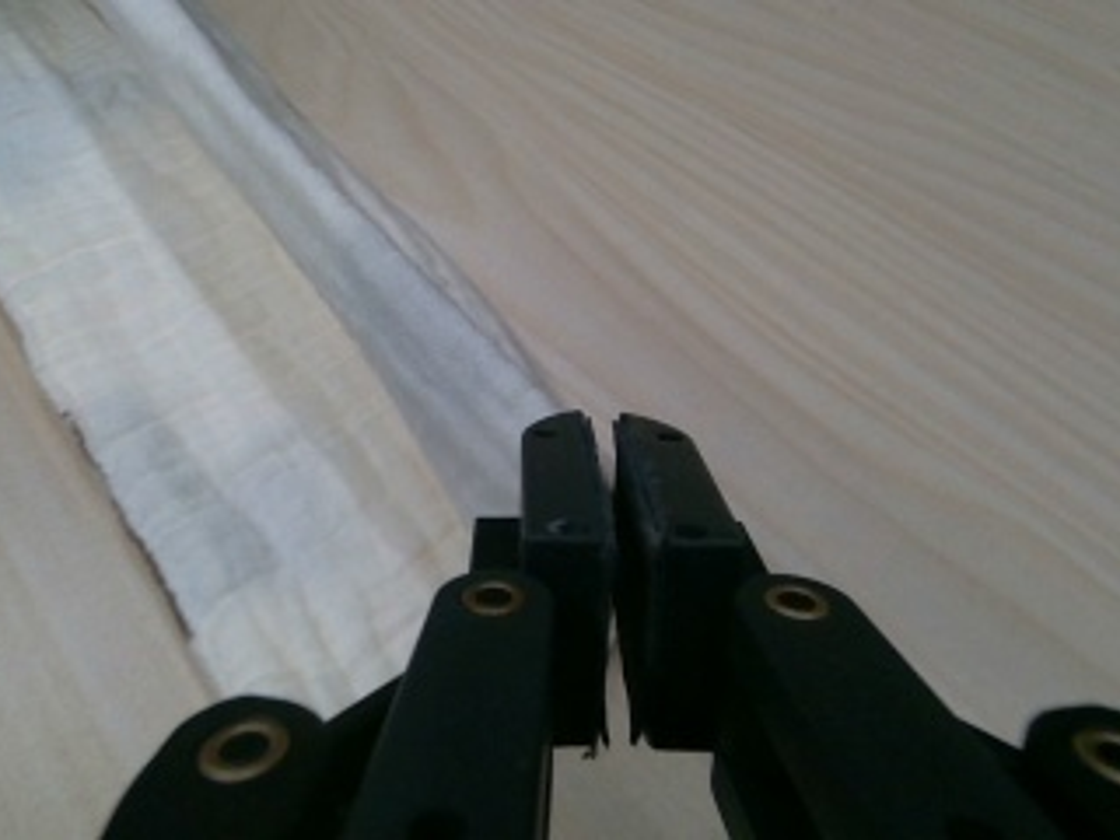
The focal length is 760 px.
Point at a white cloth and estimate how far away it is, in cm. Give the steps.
Pixel: (201, 365)
Edge pixels: (50, 398), (380, 206)
Size in pixels = sqrt((380 - 50)^2 + (398 - 206)^2) = 382 px
Actual size ≈ 9.3 cm
Depth = focal length * actual size / size in pixels = 760 * 9.3 / 382 = 18.5 cm
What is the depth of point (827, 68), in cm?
23.4
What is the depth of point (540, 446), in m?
0.09
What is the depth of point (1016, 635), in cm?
14.6
